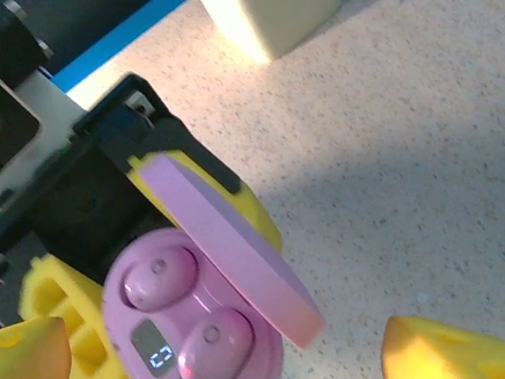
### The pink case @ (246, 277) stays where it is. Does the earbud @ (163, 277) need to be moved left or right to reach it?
right

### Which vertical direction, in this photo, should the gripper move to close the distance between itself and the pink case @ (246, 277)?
up

